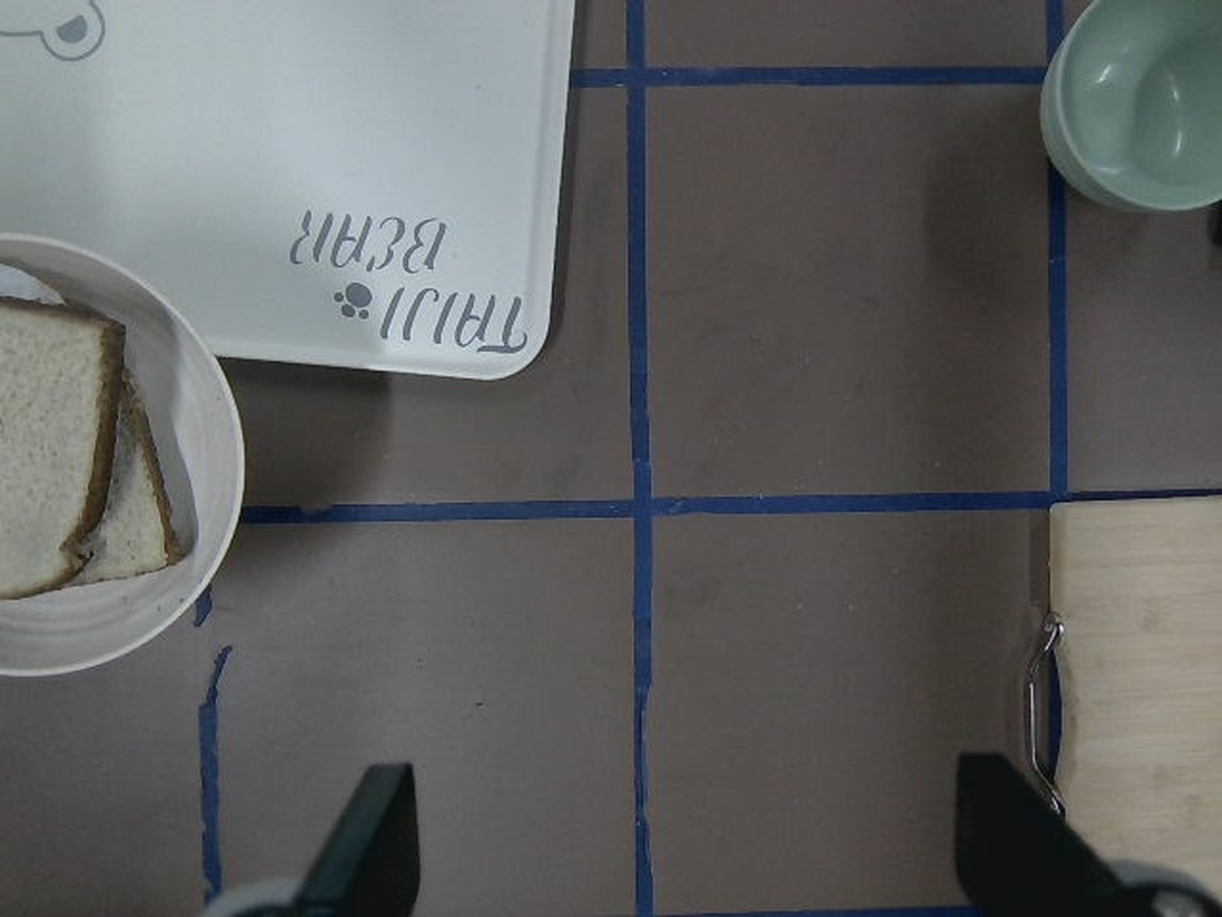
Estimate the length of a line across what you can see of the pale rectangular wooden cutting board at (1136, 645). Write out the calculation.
Actual span ≈ 19.9 cm
Opposite edges: (1136, 501), (1136, 858)
Apparent span = 858 − 501 = 357 px
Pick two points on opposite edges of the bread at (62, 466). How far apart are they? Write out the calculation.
Actual span ≈ 12.7 cm
Opposite edges: (62, 306), (62, 583)
Apparent span = 583 − 306 = 277 px
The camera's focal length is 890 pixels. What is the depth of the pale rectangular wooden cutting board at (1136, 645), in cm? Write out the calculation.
Depth = focal length × actual span ÷ apparent span = 890 × 19.9 ÷ 357 = 49.6 cm
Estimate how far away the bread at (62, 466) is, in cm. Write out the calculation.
Depth = focal length × actual span ÷ apparent span = 890 × 12.7 ÷ 277 = 40.8 cm
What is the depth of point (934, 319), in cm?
49.4
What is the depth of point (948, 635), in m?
0.501
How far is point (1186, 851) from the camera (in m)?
0.489
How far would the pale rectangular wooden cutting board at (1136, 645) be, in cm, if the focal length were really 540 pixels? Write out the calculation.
Depth = focal length × actual span ÷ apparent span = 540 × 19.9 ÷ 357 = 30.1 cm
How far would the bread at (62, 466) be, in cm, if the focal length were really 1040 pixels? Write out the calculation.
Depth = focal length × actual span ÷ apparent span = 1040 × 12.7 ÷ 277 = 47.7 cm
